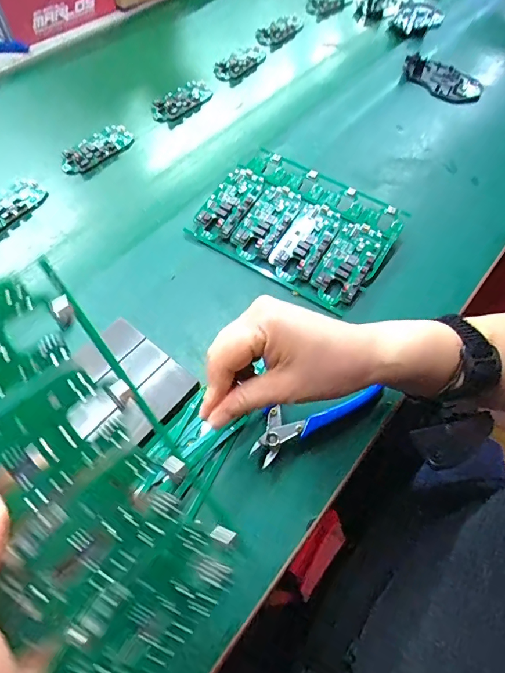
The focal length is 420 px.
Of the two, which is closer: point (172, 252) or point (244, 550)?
point (244, 550)

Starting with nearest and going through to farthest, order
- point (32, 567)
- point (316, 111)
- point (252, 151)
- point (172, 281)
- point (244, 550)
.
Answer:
point (32, 567) → point (244, 550) → point (172, 281) → point (252, 151) → point (316, 111)

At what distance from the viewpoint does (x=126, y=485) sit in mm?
205

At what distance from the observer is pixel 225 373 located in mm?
260

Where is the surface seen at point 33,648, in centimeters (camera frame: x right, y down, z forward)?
(-9.1, 13.0, 17.8)

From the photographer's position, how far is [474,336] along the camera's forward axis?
30.0cm

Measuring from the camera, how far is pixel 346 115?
584mm

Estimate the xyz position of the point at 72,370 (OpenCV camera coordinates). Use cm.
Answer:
(-8.4, 1.6, 19.7)

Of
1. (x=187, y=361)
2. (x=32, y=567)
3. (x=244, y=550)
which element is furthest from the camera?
(x=187, y=361)

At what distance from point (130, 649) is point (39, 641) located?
42mm

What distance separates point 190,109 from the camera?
56.7 centimetres

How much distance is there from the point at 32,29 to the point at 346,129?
0.483 m

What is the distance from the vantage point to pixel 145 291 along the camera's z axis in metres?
0.408

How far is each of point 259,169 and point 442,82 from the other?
0.341m

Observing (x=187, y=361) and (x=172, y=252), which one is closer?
(x=187, y=361)

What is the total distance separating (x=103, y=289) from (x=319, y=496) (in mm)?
270

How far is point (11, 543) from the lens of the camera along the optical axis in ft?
0.579

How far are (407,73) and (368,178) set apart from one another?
223mm

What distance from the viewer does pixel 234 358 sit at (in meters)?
0.255

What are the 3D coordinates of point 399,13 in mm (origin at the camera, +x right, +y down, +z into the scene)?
(240, -528, 683)

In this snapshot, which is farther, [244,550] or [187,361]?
[187,361]

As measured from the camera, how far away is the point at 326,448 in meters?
0.348

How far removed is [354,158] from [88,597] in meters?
0.533
